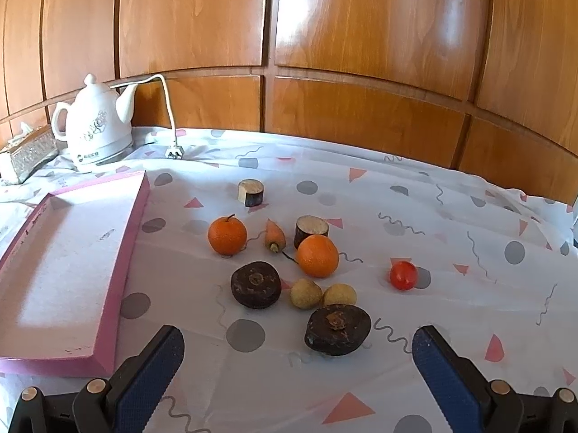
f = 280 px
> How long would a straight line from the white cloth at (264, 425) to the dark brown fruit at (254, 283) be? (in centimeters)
~11.4 cm
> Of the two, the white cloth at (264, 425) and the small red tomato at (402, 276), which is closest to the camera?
the white cloth
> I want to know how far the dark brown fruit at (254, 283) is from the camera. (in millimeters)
~226 mm
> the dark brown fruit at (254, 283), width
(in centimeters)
~4.1 cm
